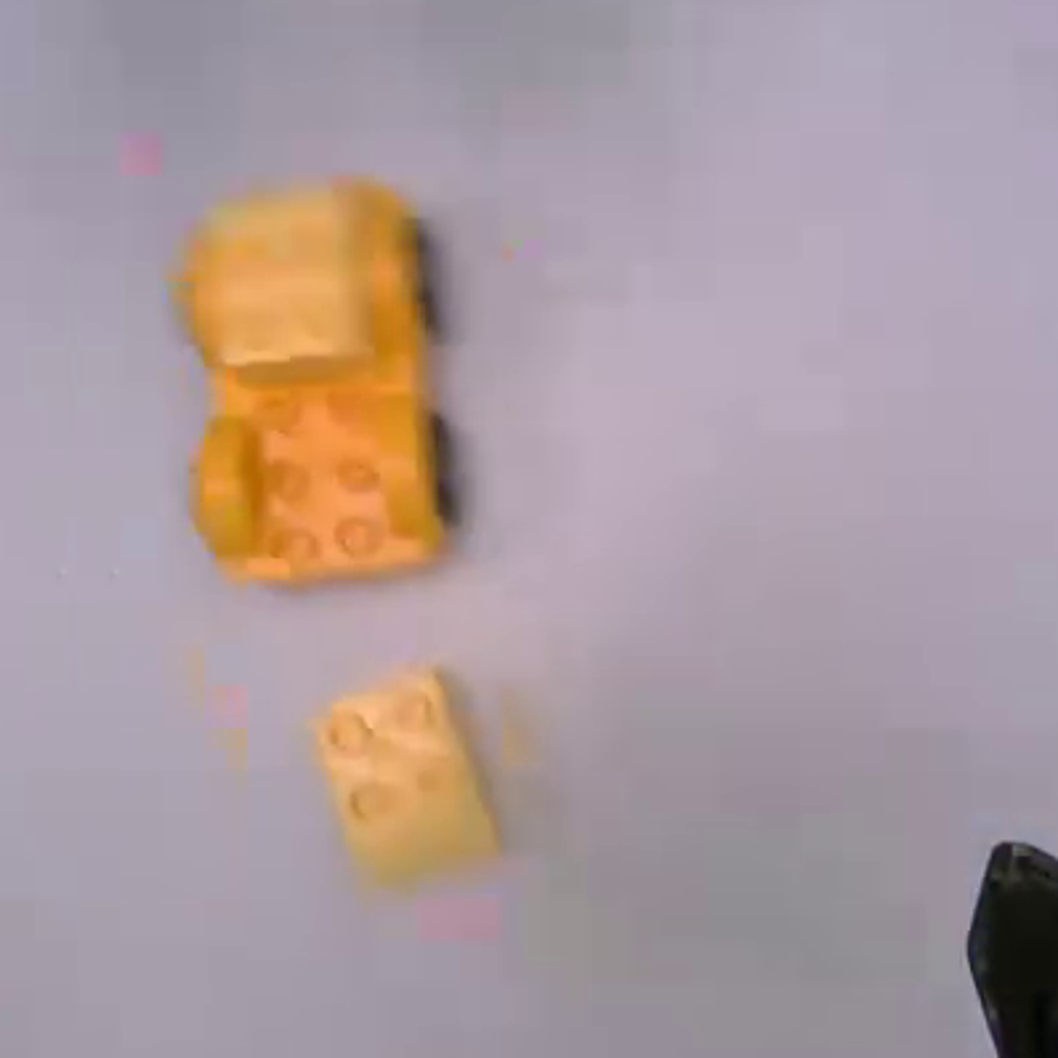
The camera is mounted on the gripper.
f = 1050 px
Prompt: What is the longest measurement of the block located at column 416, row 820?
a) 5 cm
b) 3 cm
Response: a) 5 cm

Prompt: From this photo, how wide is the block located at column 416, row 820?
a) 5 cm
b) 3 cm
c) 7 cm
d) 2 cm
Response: b) 3 cm

